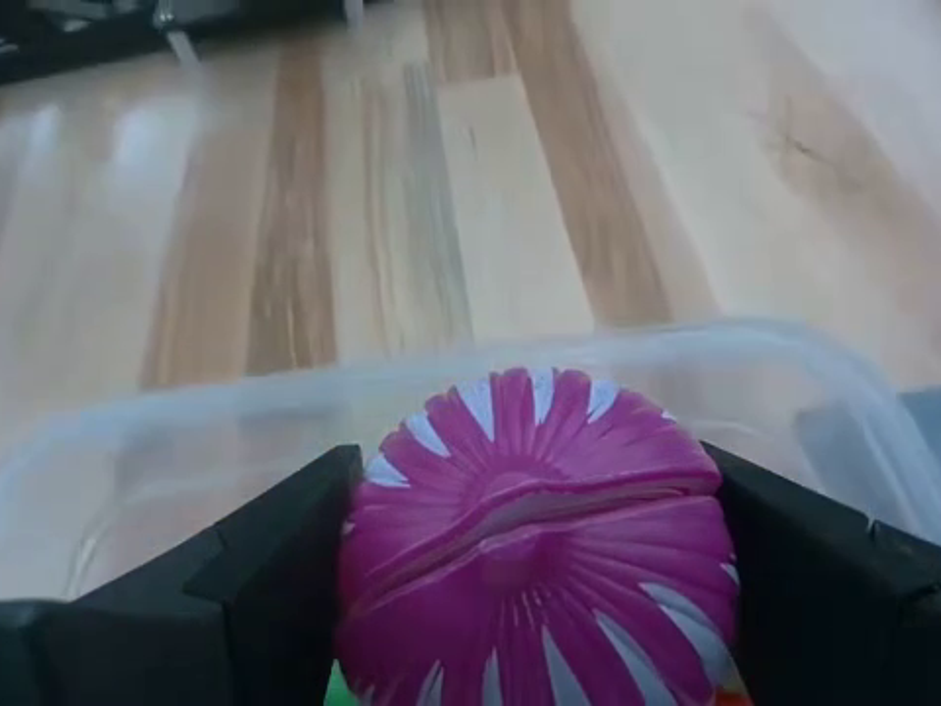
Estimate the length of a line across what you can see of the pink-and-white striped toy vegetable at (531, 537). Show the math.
True size ≈ 4.6 cm
Endpoints: (342, 537), (730, 537)
Size in pixels = 730 - 342 = 388 px
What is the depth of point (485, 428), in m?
0.08
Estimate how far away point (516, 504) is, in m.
0.07
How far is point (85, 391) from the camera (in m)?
0.25
